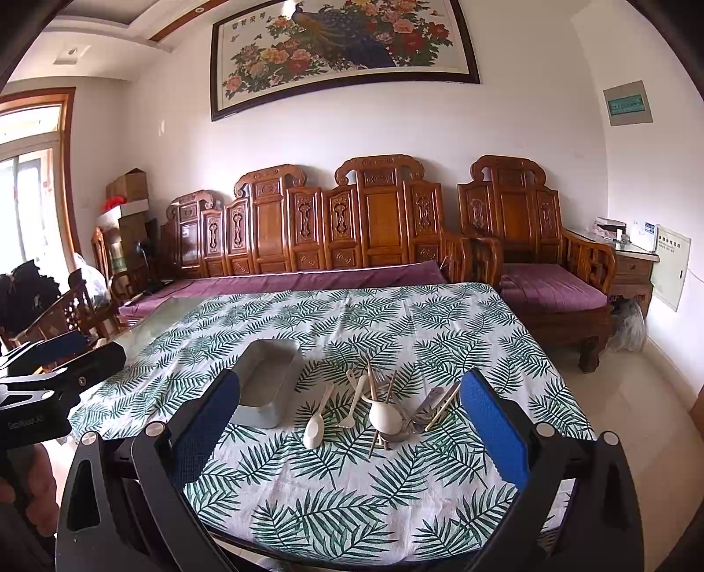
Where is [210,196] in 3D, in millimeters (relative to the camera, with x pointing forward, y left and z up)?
(1641, 985, 709)

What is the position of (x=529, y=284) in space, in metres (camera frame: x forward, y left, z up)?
(1.024, -0.799, 0.058)

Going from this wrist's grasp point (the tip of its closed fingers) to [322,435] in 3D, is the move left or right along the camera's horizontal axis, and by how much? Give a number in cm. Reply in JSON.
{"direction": "left", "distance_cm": 4.4}

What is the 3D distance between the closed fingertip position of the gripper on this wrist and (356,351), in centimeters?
47.9

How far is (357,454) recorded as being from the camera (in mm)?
349

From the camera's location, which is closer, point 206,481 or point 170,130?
point 206,481

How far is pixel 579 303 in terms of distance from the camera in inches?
33.71

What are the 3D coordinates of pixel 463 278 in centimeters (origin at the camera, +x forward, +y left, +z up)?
(96.8, -42.8, 7.3)

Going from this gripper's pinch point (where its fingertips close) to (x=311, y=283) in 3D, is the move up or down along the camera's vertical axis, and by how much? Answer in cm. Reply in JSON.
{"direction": "up", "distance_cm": 10.7}

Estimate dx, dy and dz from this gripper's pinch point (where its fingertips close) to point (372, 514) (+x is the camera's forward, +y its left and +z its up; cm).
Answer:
(12.6, -2.6, -23.1)

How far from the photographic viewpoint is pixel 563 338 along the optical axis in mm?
917

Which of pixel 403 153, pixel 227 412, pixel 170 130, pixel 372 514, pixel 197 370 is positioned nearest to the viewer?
pixel 227 412

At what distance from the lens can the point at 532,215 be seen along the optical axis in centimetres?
130.6

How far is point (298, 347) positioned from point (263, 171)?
4.607ft

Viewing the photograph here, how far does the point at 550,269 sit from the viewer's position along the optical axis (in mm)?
1201

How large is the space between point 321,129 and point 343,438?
1.63m

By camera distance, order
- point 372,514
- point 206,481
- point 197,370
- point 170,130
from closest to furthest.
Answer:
point 372,514 → point 206,481 → point 197,370 → point 170,130

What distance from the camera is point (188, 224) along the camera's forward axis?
1728mm

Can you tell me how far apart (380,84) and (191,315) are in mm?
1596

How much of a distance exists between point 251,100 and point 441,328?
5.903 ft

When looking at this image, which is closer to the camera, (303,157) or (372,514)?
(372,514)

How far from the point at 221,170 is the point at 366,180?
1.02 meters

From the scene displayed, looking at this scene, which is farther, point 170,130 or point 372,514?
point 170,130

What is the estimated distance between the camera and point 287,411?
44.2 cm

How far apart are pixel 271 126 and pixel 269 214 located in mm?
604

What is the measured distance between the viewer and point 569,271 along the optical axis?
3.930 ft

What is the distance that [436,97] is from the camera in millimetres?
1236
